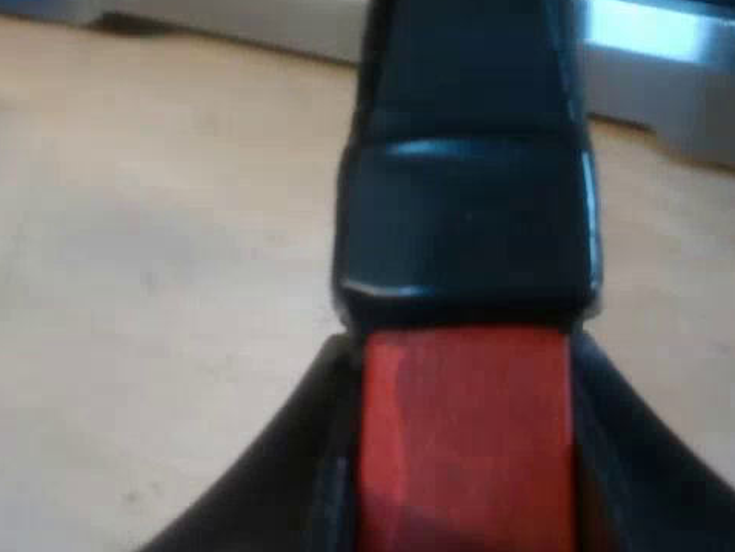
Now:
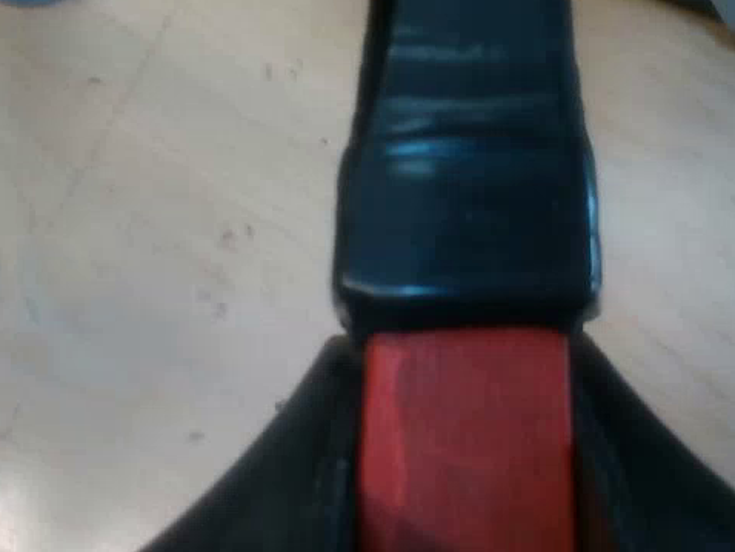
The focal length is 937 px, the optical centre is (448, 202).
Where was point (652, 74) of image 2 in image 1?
hidden
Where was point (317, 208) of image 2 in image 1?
[225, 439]
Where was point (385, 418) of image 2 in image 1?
moved
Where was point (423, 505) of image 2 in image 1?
moved
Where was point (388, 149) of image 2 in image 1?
moved
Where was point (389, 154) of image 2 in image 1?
moved
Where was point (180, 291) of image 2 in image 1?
out of view
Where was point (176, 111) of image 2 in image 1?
[39, 345]
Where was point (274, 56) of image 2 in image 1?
[149, 255]
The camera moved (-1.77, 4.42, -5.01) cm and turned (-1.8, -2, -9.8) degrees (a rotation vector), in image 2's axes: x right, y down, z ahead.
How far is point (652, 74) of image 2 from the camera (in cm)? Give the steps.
Match in image 1: hidden, so can't triangulate
Depth: about 32.2 cm
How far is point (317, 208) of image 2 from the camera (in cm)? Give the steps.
Match in image 1: (225, 439)
Lens distortion: small
Corrected for the turn = (225, 439) rotated by (1.8, 2, 9.8) degrees = (227, 368)
Parallax in y = 368 - 208 = 160 px
Pixels from centre = 368 - 202 = 166 px
Depth = (focal length * move down - pixels from centre * move ahead) / parallax = (937 * 4.42 - 166 * (-5.01)) / 160 = (4141.54 - (-831.66)) / 160 = 4973.2 / 160 = 31.1 cm
